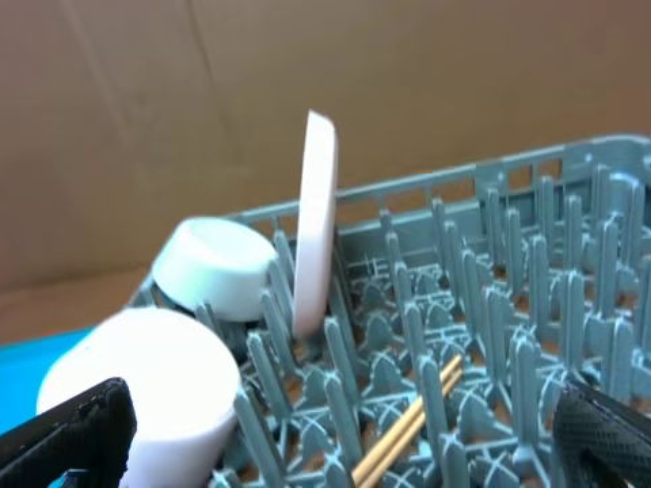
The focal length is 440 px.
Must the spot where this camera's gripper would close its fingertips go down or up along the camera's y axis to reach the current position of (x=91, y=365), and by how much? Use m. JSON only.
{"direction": "down", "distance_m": 0.038}

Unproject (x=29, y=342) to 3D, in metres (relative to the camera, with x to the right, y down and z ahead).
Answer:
(-0.342, 0.114, 0.518)

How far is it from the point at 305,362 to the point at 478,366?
0.144 m

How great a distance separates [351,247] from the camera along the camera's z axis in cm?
49.4

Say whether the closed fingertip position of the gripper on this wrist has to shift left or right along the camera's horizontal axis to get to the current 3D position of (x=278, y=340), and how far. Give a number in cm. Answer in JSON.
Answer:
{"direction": "left", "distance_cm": 4.1}

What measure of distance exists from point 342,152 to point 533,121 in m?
0.249

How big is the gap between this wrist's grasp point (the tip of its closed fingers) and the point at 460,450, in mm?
187

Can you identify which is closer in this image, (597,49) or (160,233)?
(597,49)

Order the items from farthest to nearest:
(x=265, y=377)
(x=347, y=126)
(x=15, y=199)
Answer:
(x=15, y=199) → (x=347, y=126) → (x=265, y=377)

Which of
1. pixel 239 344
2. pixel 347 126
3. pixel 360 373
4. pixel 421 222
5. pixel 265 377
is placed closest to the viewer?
pixel 265 377

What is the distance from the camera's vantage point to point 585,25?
0.497 metres

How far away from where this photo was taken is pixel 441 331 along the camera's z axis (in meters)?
0.373

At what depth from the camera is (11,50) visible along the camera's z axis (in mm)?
554

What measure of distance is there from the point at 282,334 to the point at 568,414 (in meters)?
0.289

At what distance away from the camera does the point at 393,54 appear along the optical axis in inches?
20.79

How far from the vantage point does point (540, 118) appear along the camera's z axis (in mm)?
549

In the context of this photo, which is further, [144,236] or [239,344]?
[144,236]

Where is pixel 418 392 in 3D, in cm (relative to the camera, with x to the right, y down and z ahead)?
(6.8, 10.8, 31.7)

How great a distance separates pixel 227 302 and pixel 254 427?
13.9 cm

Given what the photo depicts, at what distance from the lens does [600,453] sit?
0.253 feet

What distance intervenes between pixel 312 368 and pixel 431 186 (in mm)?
230

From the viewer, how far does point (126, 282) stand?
0.653 meters

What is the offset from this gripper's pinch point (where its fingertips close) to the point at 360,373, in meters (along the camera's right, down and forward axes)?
(0.025, 0.072, 0.265)

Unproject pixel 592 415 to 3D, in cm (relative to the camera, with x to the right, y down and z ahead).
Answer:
(4.9, 3.2, 7.9)

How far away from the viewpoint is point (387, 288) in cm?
45.3

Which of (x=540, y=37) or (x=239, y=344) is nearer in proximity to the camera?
(x=239, y=344)

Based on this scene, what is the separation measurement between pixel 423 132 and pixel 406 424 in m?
0.399
